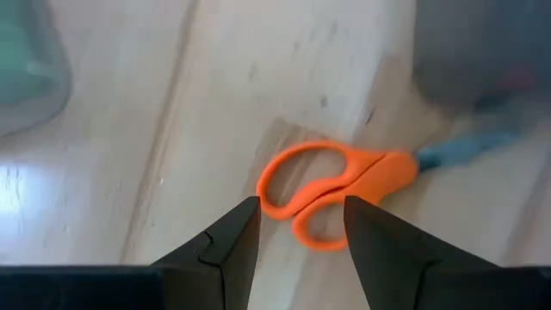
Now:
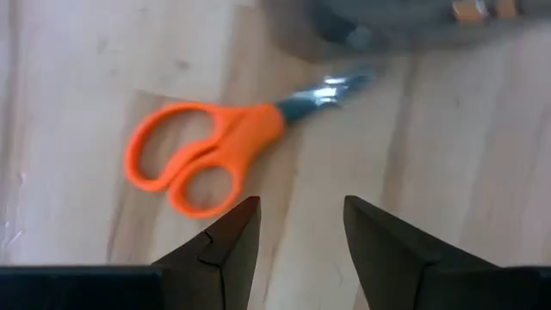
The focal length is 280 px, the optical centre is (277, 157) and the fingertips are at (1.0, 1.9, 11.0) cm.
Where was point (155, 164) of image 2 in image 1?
[283, 194]
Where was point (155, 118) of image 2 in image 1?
[289, 153]
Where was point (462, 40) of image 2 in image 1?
out of view
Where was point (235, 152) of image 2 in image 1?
[363, 194]
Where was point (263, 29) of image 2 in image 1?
[407, 78]
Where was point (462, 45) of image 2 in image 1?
out of view
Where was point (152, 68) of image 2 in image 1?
[294, 100]
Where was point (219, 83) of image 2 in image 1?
[356, 122]
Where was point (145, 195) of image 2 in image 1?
[268, 220]
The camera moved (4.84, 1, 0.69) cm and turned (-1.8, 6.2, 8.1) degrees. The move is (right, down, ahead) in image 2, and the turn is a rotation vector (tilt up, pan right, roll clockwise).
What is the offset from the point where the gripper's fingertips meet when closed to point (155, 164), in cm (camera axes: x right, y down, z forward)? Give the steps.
In image 1: (283, 194)
Lens distortion: small
Without the rotation = (283, 194) rotated by (1.8, -6.2, -8.1) degrees = (257, 186)
Disparity in x = 257 - 155 = 102 px
Pixels from centre = 257 - 277 = -20 px
Depth = (focal length * move right - pixels from centre * move ahead) / disparity = (280 * 4.84 - (-20) * 0.69) / 102 = (1355.2 - (-13.8)) / 102 = 1369 / 102 = 13.4 cm
Right of the camera = (x - centre x) * depth / focal length = (155 - 277) * 13.4 / 280 = -5.8 cm
Down from the camera = (y - centre y) * depth / focal length = (164 - 157) * 13.4 / 280 = 0.3 cm
From the fingertips = (right, down, depth) - fingertips = (-5.8, 0.3, 13.4) - (1.0, 1.9, 11.0) = (-6.8, -1.6, 2.4) cm
Would closing now pinch that exact spot? no
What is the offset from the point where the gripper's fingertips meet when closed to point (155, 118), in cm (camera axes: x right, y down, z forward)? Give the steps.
In image 1: (289, 153)
Lens distortion: small
Without the rotation = (289, 153) rotated by (1.8, -6.2, -8.1) degrees = (257, 145)
Disparity in x = 257 - 155 = 102 px
Pixels from centre = 257 - 277 = -20 px
Depth = (focal length * move right - pixels from centre * move ahead) / disparity = (280 * 4.84 - (-20) * 0.69) / 102 = (1355.2 - (-13.8)) / 102 = 1369 / 102 = 13.4 cm
Right of the camera = (x - centre x) * depth / focal length = (155 - 277) * 13.4 / 280 = -5.8 cm
Down from the camera = (y - centre y) * depth / focal length = (118 - 157) * 13.4 / 280 = -1.9 cm
From the fingertips = (right, down, depth) - fingertips = (-5.8, -1.9, 13.4) - (1.0, 1.9, 11.0) = (-6.8, -3.8, 2.4) cm
Would closing now pinch that exact spot? no
